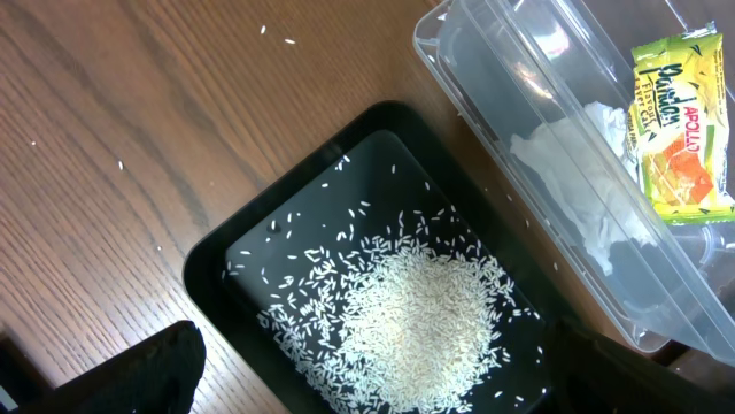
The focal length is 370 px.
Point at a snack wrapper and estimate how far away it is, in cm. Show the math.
Location: (678, 137)
Edge pixels: (670, 38), (684, 222)
Size in pixels = √((684 - 670)² + (222 - 38)²) = 185 px
Real size ≈ 13.0 cm
Distance = focal length × real size / size in pixels = 370 × 13.0 / 185 = 26.0 cm
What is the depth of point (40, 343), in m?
0.252
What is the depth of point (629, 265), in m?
0.258
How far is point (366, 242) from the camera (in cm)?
28.0
